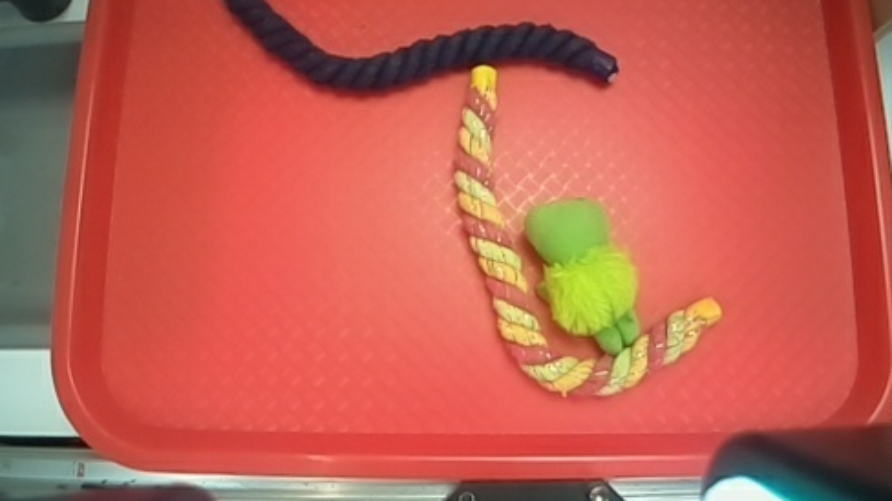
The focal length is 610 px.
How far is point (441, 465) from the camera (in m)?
0.27
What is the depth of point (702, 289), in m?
0.30
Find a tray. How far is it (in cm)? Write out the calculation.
Pixel: (256, 291)
Edge pixels: (66, 182), (891, 182)
Apparent size = 891 − 66 = 825 px
True size ≈ 41.0 cm
Depth = focal length × true size / apparent size = 610 × 41.0 / 825 = 30.3 cm
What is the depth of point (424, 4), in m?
0.32
